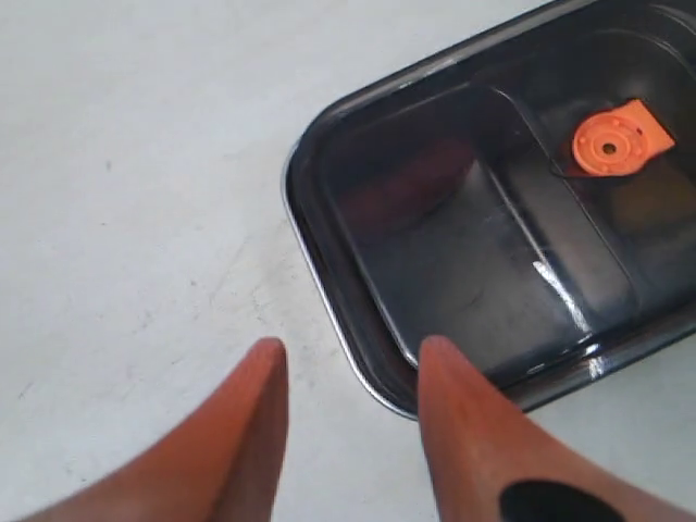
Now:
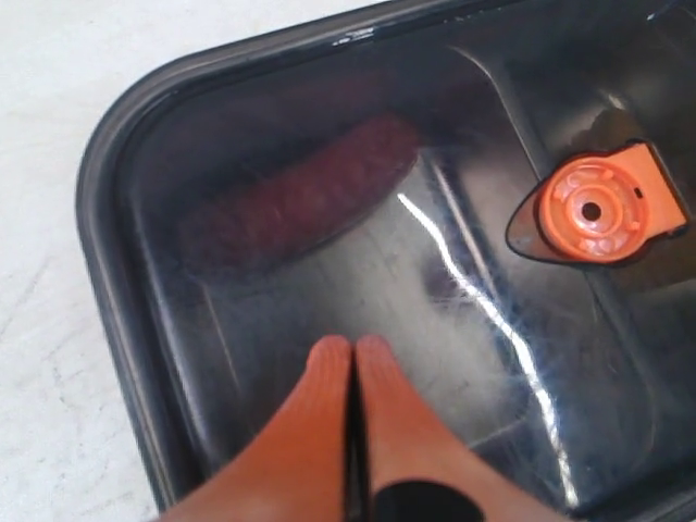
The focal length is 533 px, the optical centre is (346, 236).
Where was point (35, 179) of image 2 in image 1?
[238, 192]
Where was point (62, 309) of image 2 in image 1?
[257, 266]
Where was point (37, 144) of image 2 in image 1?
[238, 171]
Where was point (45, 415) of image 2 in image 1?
[249, 328]
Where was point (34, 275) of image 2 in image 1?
[240, 247]
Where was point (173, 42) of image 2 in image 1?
[316, 105]
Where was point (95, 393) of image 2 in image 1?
[277, 315]
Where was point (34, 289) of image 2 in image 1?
[240, 255]
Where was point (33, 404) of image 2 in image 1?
[242, 321]
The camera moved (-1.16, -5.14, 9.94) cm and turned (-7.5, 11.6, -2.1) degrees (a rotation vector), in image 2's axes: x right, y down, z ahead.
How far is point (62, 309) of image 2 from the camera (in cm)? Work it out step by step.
In image 1: (257, 266)
Lens distortion: small
Corrected for the turn = (257, 266) rotated by (7.5, -11.6, 2.1) degrees = (140, 190)
Parallax in y = 190 − 309 = -119 px
Pixels from centre = 190 − 236 = -46 px
Depth = (focal length × move down − pixels from centre × move ahead) / parallax = (533 × (-5.14) − (-46) × 9.94) / (-119) = (-2739.62 − (-457.24)) / (-119) = -2282.38 / (-119) = 19.2 cm
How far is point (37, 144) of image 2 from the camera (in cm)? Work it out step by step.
In image 1: (238, 171)
Lens distortion: small
Corrected for the turn = (238, 171) rotated by (7.5, -11.6, 2.1) degrees = (118, 85)
Parallax in x = 118 − 37 = 81 px
Pixels from centre = 118 − 346 = -228 px
Depth = (focal length × move right − pixels from centre × move ahead) / parallax = (533 × (-1.16) − (-228) × 9.94) / 81 = (-618.28 − (-2266.32)) / 81 = 1648.04 / 81 = 20.3 cm
